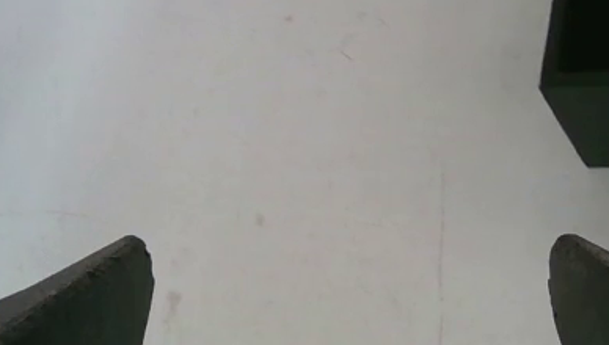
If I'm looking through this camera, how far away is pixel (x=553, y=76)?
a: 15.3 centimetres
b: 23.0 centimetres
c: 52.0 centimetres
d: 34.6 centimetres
b
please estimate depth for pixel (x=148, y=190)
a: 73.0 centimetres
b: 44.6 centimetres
b
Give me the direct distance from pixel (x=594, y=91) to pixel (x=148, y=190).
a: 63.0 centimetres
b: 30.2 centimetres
b
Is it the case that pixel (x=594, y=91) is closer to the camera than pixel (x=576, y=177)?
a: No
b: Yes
b
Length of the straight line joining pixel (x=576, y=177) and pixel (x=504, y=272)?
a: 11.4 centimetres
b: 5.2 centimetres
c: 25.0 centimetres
b
